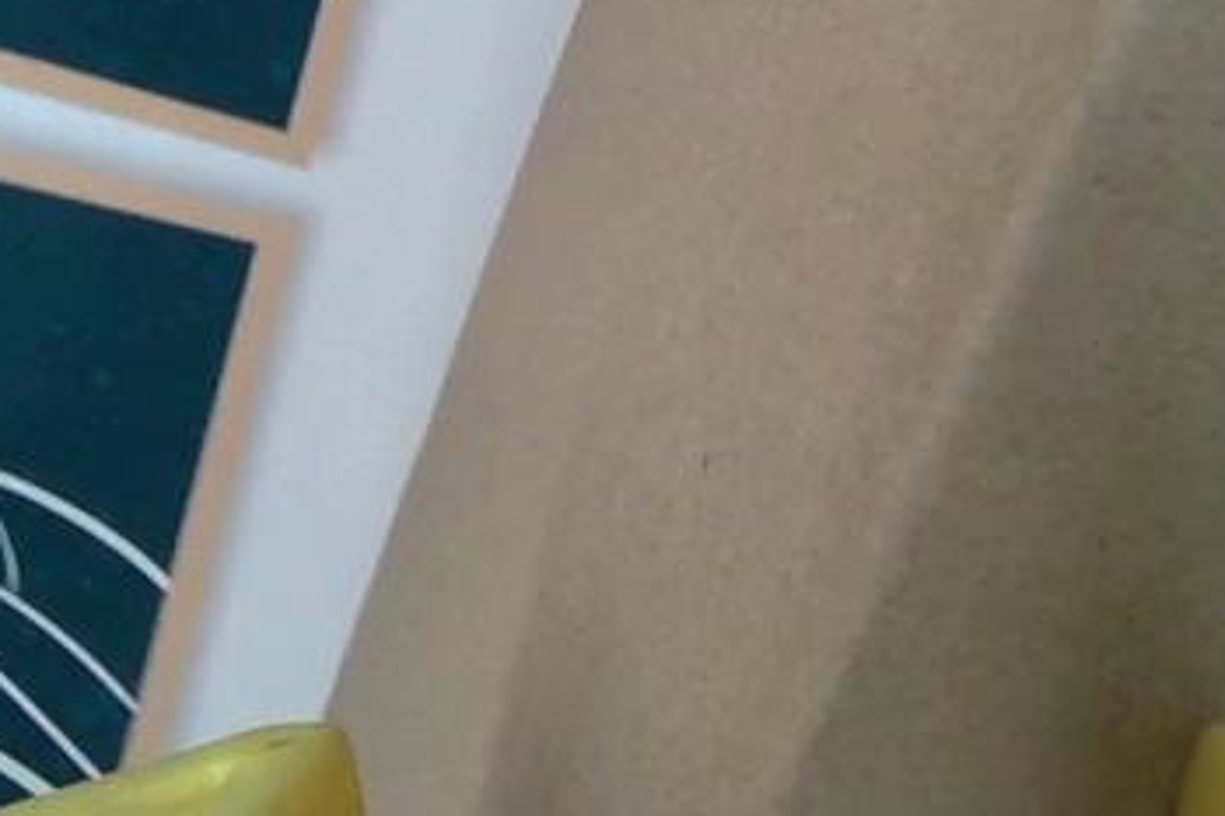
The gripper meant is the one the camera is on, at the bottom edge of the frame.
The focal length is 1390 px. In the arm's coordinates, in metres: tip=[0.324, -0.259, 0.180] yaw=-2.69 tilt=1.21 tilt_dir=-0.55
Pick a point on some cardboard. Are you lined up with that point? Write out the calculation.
Cardboard: at (1202, 176)
Spot straight below the gripper: (777, 796)
Gap right in the image ~ 0.037 m
Gap up in the image ~ 0.032 m
Image right, in the arm's axes = (cos(yaw), sin(yaw)) = (cos(-2.69), sin(-2.69)) = (-0.900, -0.436)
Image up, in the arm's axes = (-sin(yaw), cos(yaw)) = (0.436, -0.900)
Move = gap right * image right + gap up * image up = 0.037 * (-0.900, -0.436) + 0.032 * (0.436, -0.900) = (-0.019, -0.045) m
Goal = tip + move = (0.324, -0.259) + (-0.019, -0.045) = (0.305, -0.304) m
Length of the move = sqrt((-0.019)**2 + (-0.045)**2) = 0.049 m
Lined up (within 0.02 m)? 0.049 >= 0.02, so no
